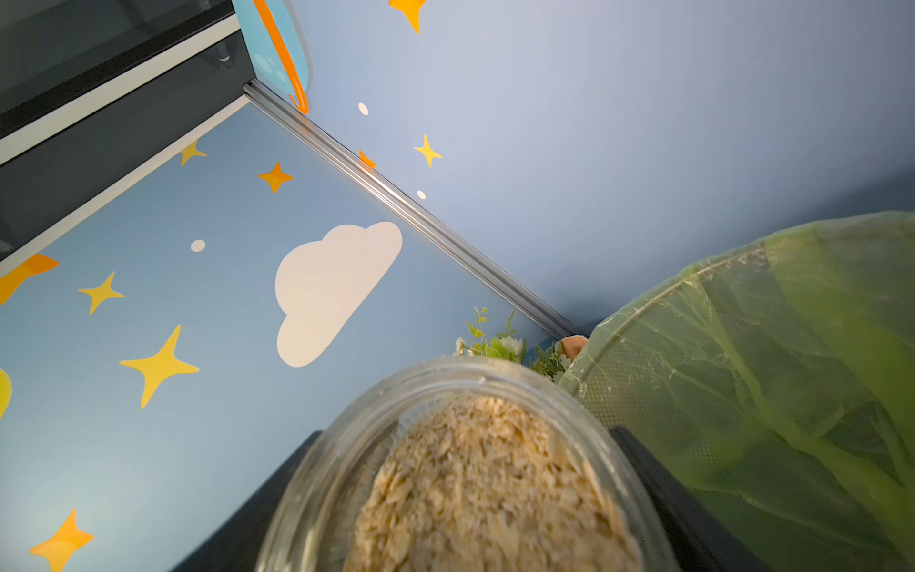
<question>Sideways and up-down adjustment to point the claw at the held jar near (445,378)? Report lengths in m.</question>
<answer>left by 0.004, then up by 0.027</answer>
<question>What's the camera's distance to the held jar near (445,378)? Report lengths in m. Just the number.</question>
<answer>0.083</answer>
